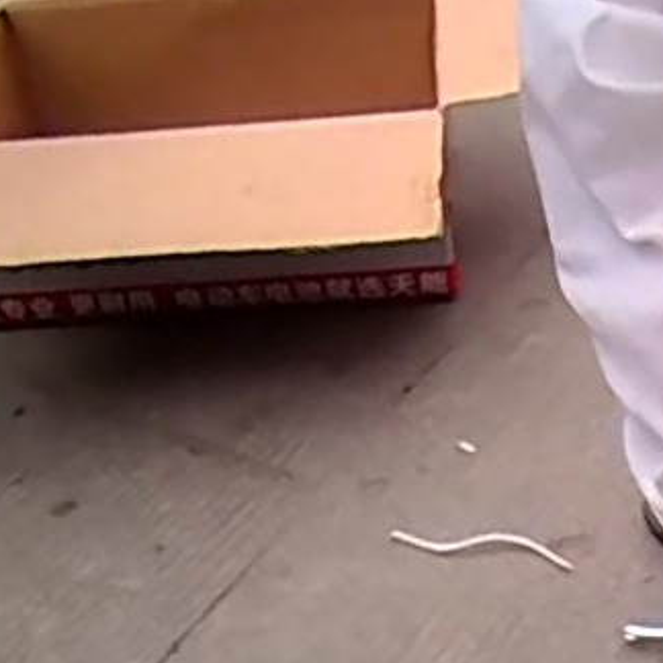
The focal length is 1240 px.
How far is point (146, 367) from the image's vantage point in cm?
73.8

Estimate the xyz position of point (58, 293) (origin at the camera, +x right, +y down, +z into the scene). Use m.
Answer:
(-0.163, -0.022, 0.753)

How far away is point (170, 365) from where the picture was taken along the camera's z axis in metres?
0.732

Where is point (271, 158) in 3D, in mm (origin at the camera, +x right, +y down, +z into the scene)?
(-32, -91, 669)

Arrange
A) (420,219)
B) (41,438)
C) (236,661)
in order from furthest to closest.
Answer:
(41,438)
(420,219)
(236,661)

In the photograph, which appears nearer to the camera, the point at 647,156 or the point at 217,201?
the point at 647,156

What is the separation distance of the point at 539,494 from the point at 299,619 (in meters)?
0.137

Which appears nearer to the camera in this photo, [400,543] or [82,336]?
[400,543]

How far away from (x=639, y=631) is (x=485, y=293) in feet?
0.910

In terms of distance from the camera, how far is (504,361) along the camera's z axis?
0.700 meters

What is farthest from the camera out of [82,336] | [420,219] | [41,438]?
[82,336]

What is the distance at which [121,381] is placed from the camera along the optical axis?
28.77 inches

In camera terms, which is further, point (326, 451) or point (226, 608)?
point (326, 451)

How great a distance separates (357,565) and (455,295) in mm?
217

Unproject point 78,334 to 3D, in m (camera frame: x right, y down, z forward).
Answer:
(-0.154, 0.002, 0.765)

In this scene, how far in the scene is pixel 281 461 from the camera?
65.5 centimetres

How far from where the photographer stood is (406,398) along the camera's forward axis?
68.0 centimetres

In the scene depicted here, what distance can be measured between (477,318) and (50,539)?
0.279 m

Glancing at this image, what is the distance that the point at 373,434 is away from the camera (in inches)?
25.97

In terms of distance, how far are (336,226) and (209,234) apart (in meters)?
0.063

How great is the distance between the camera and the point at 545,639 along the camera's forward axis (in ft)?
1.763

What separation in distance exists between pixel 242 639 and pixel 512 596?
0.126 meters

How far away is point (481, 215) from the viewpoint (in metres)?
0.779
